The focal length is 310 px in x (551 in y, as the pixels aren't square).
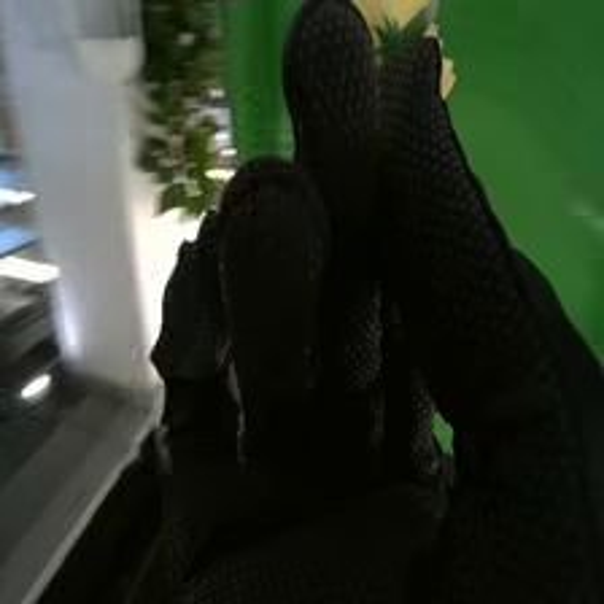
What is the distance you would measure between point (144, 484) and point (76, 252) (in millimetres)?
1442

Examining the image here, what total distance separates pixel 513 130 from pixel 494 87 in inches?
4.24

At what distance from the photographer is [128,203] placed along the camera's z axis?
275.2 cm

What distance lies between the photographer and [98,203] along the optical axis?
279.4 cm

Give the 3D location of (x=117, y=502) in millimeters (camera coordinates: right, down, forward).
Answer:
(-1711, 1042, 2753)

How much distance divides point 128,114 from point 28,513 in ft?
6.91

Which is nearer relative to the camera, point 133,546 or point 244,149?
point 244,149

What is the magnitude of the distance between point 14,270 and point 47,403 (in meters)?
1.42

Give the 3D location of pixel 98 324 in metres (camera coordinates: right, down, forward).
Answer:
(-2.134, 0.146, 3.122)

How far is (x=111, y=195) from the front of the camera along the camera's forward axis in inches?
108.50

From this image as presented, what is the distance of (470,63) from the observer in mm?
1025

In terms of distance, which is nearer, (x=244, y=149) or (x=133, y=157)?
(x=244, y=149)

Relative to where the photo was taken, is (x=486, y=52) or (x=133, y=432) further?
(x=133, y=432)

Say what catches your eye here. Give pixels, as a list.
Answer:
- pale yellow flower (395, 14)

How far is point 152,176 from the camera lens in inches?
115.91

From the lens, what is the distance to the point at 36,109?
8.765 ft

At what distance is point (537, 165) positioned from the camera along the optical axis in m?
1.04

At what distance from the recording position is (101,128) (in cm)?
262.2
